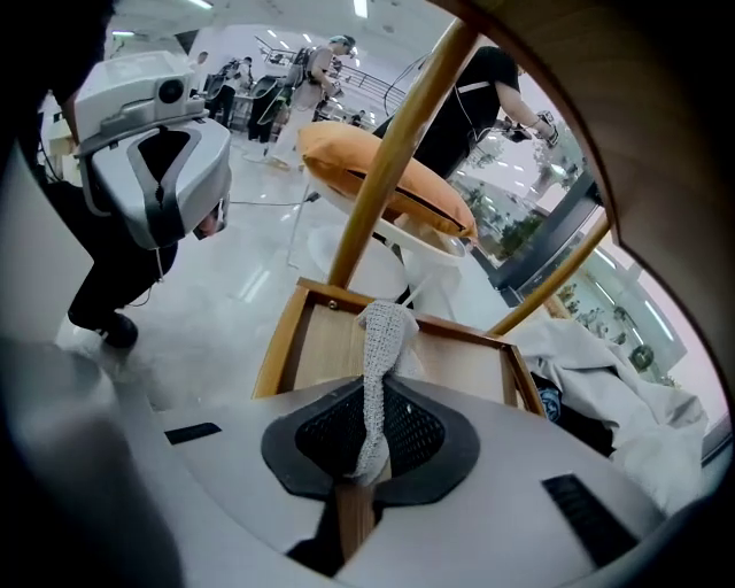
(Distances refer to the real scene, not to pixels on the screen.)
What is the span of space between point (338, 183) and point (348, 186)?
0.019 metres

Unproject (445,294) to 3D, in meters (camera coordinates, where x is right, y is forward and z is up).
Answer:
(0.268, 0.633, -0.009)

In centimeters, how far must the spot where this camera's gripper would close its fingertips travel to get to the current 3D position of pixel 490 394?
15.6

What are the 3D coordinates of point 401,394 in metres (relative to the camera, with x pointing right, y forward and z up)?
(0.014, 0.081, -0.052)

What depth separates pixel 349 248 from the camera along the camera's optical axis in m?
0.121

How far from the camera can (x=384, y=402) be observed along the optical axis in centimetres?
9.1

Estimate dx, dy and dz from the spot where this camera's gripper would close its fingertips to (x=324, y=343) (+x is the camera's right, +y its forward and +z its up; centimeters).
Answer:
(-2.8, 1.0, 1.7)

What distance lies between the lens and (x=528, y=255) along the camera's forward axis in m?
0.555

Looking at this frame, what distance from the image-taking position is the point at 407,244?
0.339 meters

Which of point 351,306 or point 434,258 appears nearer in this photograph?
point 351,306

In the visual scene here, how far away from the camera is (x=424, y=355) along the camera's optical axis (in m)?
0.151

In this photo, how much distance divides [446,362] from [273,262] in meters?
0.785

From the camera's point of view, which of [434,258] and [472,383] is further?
[434,258]

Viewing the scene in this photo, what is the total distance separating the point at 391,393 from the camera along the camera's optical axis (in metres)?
0.088

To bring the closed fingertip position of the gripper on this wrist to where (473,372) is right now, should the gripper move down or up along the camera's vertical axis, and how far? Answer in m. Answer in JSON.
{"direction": "down", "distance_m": 0.034}

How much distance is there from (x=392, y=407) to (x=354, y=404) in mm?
21

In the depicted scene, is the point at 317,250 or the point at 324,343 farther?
the point at 317,250

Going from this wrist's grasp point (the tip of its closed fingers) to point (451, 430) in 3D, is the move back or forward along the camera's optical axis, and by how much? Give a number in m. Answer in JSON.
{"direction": "back", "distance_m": 0.054}

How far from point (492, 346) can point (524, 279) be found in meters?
0.671

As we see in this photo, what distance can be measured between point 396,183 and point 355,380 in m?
0.120

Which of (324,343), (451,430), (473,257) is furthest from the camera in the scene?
(473,257)

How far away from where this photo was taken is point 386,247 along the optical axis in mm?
845

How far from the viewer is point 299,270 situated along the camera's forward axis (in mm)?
740

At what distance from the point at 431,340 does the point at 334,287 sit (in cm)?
10.7

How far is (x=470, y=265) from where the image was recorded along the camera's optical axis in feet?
2.359

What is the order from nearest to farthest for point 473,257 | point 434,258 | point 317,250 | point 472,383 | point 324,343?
1. point 324,343
2. point 472,383
3. point 434,258
4. point 317,250
5. point 473,257

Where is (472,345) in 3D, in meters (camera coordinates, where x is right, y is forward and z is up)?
(0.119, 0.191, -0.064)
